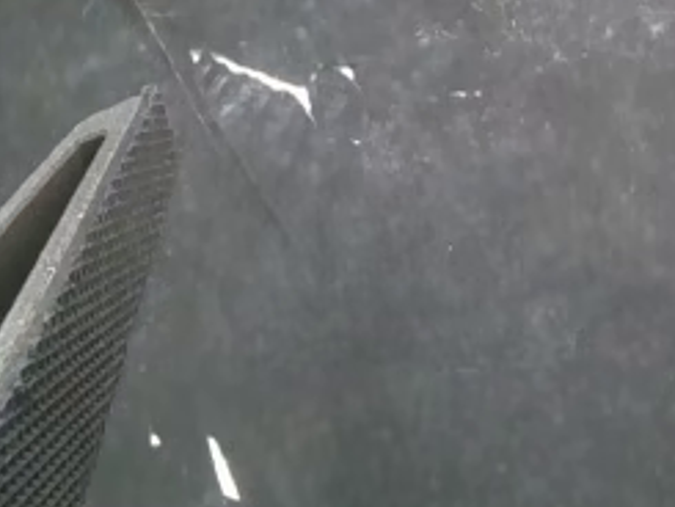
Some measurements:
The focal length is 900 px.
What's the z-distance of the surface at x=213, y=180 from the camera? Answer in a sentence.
I'd say 12.5in.
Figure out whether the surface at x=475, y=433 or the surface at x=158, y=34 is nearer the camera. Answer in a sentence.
The surface at x=475, y=433 is closest.
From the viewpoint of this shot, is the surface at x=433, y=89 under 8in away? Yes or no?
No
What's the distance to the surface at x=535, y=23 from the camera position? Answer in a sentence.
The depth is 12.7in.
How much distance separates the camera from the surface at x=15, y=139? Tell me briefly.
Depth: 13.4in.
